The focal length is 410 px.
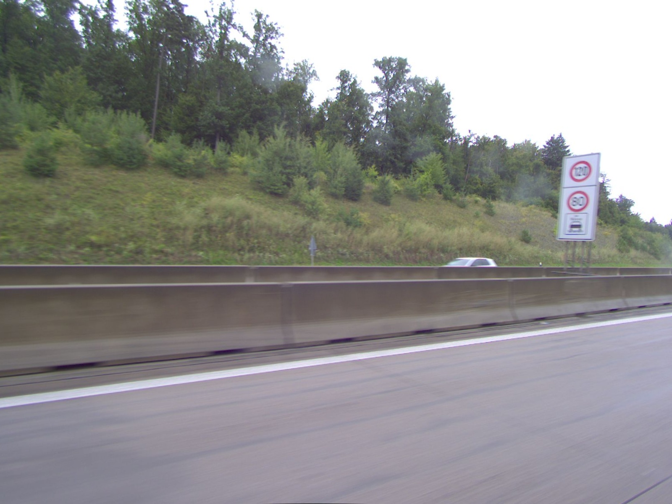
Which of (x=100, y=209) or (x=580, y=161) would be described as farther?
(x=100, y=209)

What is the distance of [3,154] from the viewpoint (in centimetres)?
3060

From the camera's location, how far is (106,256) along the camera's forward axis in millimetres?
25447

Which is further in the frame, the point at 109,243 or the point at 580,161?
the point at 109,243

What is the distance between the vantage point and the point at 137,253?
87.5ft

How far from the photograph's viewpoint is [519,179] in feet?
51.4

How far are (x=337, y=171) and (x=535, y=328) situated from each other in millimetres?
37797

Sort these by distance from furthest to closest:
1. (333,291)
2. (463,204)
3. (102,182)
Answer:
(463,204), (102,182), (333,291)

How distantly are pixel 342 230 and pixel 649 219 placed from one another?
26039 millimetres

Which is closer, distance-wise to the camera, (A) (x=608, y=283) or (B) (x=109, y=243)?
(A) (x=608, y=283)

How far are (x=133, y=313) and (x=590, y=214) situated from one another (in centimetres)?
1466

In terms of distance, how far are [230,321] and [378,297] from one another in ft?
9.53

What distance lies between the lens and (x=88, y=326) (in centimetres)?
528

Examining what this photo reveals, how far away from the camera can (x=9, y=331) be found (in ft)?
16.0

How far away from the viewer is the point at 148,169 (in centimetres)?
3606

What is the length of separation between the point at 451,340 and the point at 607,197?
10291 millimetres

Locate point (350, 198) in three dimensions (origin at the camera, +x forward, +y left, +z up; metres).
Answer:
(47.15, -1.60, 5.87)

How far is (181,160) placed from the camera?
121 feet

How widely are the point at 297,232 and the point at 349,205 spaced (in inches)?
270

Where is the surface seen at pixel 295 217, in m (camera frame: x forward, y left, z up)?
(36.09, 3.59, 2.93)

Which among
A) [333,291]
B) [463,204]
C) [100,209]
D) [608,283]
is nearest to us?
[333,291]

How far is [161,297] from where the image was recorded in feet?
19.1

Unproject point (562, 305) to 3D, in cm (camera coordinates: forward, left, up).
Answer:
(1150, -612, -141)
